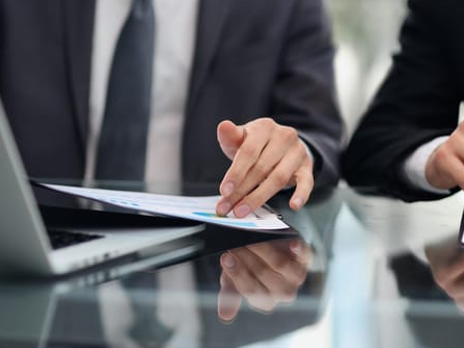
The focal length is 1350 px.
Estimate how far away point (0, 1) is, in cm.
192.3
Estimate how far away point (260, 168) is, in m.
1.47
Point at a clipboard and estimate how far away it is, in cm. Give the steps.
Location: (180, 208)
Opposite edges: (32, 183), (295, 231)
Apparent size = sqrt((295 - 32)^2 + (231 - 183)^2) = 267 px
Physical size ≈ 27.5 cm
Depth = focal length * physical size / apparent size = 1350 * 27.5 / 267 = 139.0 cm
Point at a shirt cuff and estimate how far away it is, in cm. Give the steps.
Location: (420, 165)
Opposite edges: (418, 188), (428, 142)
Apparent size = sqrt((428 - 418)^2 + (188 - 142)^2) = 47 px
Physical size ≈ 6.0 cm
Depth = focal length * physical size / apparent size = 1350 * 6.0 / 47 = 172.3 cm
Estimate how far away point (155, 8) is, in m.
1.97
